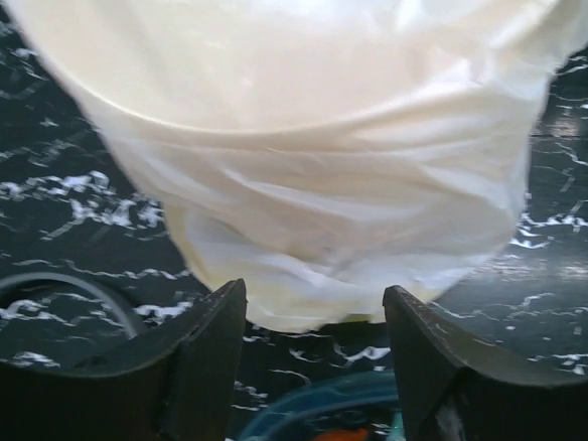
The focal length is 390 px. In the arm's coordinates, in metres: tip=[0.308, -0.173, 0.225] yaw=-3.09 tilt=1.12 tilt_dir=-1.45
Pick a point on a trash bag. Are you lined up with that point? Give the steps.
Trash bag: at (329, 148)
Going straight down, the gripper lands at: (354, 325)
Error right in the picture ≈ 0.007 m, ignoring height (the point only appears left of the landing spot because of the viewpoint)
Error up in the picture ≈ 0.047 m
Picture right, in the arm's axes = (cos(yaw), sin(yaw)) = (cos(-3.09), sin(-3.09)) = (-0.999, -0.052)
Picture up, in the arm's axes = (-sin(yaw), cos(yaw)) = (0.052, -0.999)
Move = error right * picture right + error up * picture up = 0.007 * (-0.999, -0.052) + 0.047 * (0.052, -0.999) = (-0.005, -0.047) m
New position = tip + move = (0.308, -0.173) + (-0.005, -0.047) = (0.303, -0.220) m
Distance to move = sqrt((-0.005)^2 + (-0.047)^2) = 0.047 m
Lined up (within 0.02 m)? 0.047 >= 0.02, so no
